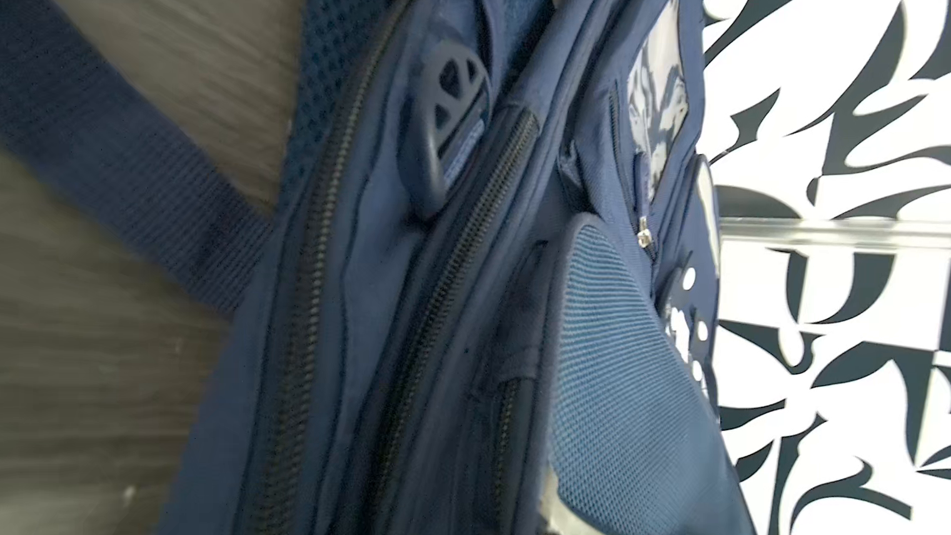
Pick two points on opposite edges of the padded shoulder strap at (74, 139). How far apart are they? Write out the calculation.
Real size ≈ 2.3 cm
Edge pixels: (41, 180), (124, 80)
Size in the image = √((124 - 41)² + (180 - 80)²) = 130 px
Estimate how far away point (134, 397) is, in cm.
9.4
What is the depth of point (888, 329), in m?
0.633
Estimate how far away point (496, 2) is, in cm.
11.1
